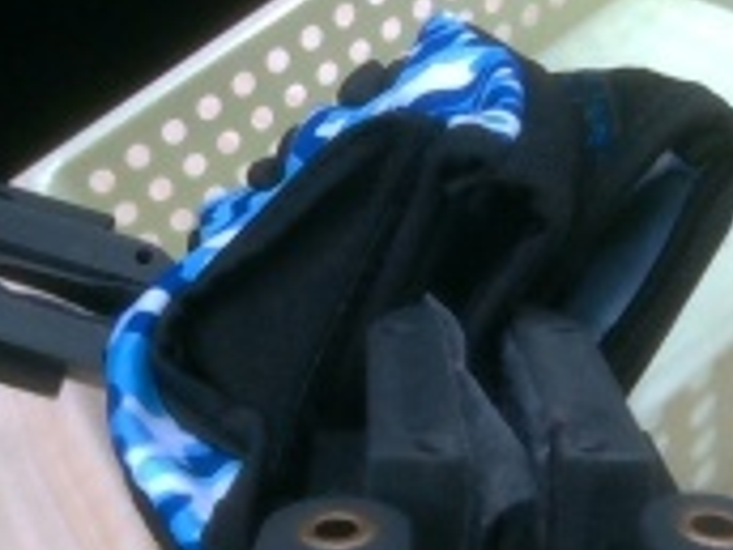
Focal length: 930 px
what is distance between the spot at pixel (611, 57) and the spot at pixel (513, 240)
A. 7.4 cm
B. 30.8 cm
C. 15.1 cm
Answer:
B.
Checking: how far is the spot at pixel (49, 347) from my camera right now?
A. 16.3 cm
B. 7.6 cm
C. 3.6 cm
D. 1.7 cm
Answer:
A.
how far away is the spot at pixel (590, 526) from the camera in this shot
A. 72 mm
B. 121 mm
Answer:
A.
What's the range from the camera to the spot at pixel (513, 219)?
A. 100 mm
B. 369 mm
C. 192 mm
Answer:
A.
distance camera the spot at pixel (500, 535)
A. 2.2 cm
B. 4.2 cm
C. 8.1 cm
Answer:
C.
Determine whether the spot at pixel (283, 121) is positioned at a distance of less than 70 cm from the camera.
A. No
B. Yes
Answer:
B.
